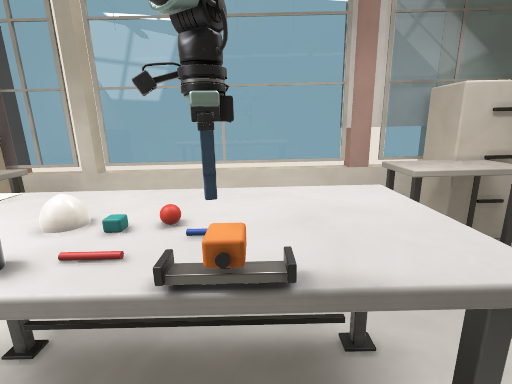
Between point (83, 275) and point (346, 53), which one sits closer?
point (83, 275)

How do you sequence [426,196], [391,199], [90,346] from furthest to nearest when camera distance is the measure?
[426,196]
[90,346]
[391,199]

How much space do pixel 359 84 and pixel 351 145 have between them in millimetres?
581

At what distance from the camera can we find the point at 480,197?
2374mm

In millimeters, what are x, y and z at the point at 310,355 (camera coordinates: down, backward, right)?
(763, -1281, 254)

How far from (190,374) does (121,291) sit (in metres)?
0.960

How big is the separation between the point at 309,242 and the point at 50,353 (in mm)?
1468

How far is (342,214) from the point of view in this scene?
0.838 meters

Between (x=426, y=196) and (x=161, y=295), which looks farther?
(x=426, y=196)

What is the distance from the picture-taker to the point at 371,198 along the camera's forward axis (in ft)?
3.296

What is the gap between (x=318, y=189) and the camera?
1.159 meters

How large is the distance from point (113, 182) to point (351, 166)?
2475 millimetres

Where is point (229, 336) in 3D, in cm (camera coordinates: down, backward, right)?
(74.1, -140.8, -13.6)

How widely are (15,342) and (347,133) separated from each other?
2922 millimetres

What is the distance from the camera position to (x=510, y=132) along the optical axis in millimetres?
2243

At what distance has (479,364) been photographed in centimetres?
56.3

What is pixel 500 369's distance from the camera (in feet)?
1.850

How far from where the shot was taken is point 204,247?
1.405 ft

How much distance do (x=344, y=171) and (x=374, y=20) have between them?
140.7cm

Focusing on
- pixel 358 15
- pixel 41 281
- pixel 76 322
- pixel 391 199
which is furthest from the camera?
pixel 358 15

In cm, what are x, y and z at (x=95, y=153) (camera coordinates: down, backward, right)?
(-39.4, -281.1, -164.4)

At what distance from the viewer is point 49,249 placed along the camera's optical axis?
0.642m

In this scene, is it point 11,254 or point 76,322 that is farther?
point 76,322
